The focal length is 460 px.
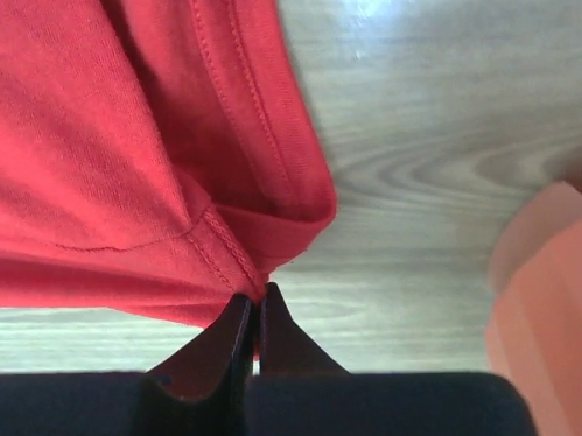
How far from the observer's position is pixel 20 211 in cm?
14.4

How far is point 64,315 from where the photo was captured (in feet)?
0.693

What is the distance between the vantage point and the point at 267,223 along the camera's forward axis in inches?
5.83

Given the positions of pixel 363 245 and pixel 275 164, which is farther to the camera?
pixel 363 245

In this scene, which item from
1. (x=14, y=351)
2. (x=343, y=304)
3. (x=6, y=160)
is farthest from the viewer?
(x=14, y=351)

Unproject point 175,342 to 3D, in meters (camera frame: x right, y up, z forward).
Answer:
(-0.058, -0.063, 0.227)

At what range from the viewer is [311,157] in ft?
0.462

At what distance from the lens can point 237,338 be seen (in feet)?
0.313

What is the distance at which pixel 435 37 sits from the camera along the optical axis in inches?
4.79

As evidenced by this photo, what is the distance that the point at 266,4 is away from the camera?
0.372ft

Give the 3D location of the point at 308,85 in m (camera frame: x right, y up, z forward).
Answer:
(0.005, 0.037, 0.131)

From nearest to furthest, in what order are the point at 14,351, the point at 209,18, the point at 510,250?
the point at 209,18 < the point at 510,250 < the point at 14,351

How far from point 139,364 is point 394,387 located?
23.8 centimetres

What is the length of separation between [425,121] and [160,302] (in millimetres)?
109

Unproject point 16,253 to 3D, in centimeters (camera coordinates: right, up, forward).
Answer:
(-10.1, -1.3, 16.4)

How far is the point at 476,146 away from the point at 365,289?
0.078 meters

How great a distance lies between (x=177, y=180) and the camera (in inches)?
5.30

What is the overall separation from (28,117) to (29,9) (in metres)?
0.029

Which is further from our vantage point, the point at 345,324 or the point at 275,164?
the point at 345,324

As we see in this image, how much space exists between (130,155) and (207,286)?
5.1 centimetres

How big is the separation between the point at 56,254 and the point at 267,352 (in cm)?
10.8

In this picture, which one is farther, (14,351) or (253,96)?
(14,351)

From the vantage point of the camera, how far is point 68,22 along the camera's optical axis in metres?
0.110
